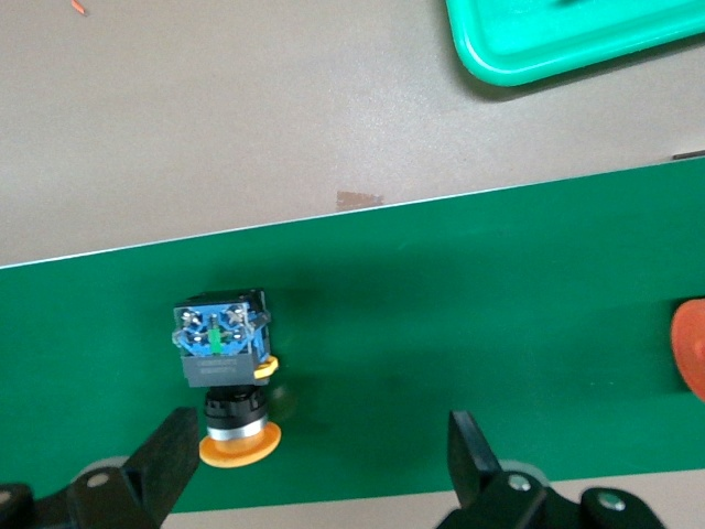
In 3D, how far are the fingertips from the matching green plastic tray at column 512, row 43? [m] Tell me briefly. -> My estimate: 0.229 m.
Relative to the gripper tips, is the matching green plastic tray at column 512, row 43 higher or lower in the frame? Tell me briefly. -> In the frame, the matching green plastic tray at column 512, row 43 appears higher than the gripper tips.
